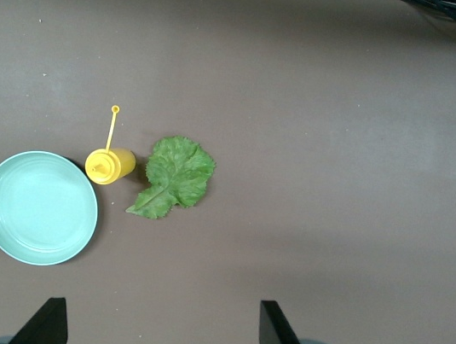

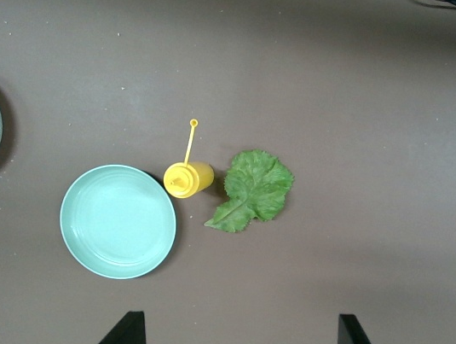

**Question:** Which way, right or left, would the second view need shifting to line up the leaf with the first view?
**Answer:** Left

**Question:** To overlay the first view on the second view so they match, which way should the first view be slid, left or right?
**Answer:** Right

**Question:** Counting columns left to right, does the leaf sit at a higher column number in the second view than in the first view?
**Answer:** Yes

